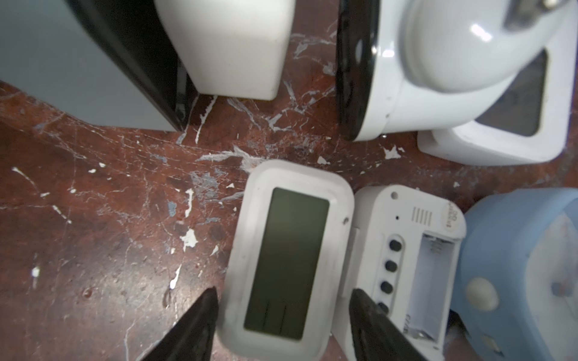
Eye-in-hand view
If the image were rotated 90 degrees clockwise, would the white digital clock @ (288,256) be below or above the pale blue clock @ (515,265)?
Above.

If the gripper drifted off the pale blue clock @ (515,265) and ended up over the white digital clock @ (288,256), which way did it drift, left or right?
Left.

